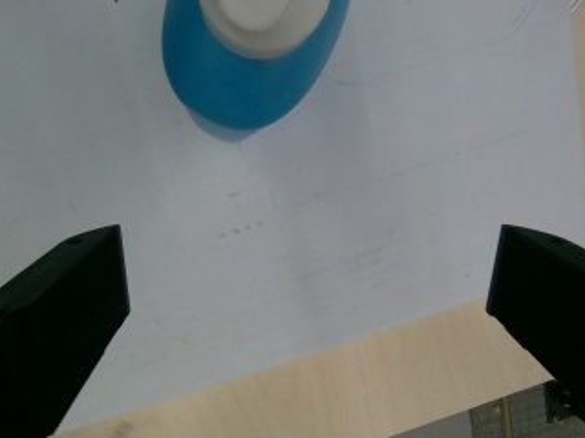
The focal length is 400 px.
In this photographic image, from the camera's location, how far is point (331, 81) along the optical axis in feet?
0.931

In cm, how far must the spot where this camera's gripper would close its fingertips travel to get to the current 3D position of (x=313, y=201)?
18.7

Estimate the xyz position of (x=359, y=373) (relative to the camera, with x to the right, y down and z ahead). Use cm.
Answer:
(5.5, 12.8, 33.1)

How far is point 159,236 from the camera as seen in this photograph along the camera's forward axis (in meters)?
0.285

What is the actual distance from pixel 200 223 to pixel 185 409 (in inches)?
6.06

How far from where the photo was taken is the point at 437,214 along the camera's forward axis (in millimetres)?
315

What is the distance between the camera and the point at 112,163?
27.1 cm

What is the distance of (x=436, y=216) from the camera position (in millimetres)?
315

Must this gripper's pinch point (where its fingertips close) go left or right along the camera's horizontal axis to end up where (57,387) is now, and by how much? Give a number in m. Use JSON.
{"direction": "left", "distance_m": 0.044}

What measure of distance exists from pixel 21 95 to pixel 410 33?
27.1cm

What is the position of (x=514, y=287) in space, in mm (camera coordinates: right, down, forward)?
(50, 16, 93)

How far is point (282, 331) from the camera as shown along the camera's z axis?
1.030 ft

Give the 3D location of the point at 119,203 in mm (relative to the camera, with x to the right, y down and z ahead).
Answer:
(-123, -11, 277)

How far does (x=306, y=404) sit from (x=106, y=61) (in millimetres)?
301

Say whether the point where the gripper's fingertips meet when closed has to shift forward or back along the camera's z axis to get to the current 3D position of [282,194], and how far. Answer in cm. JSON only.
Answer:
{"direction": "forward", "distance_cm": 18.1}

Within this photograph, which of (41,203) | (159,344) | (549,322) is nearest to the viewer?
(549,322)

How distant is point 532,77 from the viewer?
305 millimetres

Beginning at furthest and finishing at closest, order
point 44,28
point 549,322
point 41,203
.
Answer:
point 41,203 > point 44,28 > point 549,322

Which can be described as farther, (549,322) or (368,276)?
(368,276)

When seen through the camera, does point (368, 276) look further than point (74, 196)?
Yes

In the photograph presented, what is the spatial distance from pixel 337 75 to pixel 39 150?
213mm

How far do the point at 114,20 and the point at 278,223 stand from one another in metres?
0.177

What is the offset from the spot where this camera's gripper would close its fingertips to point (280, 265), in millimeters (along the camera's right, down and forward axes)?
(-12, 29, 191)

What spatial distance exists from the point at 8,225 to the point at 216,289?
15.4cm

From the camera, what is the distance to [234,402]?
1.048 ft

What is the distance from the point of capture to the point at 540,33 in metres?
0.300

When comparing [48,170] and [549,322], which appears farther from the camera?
[48,170]
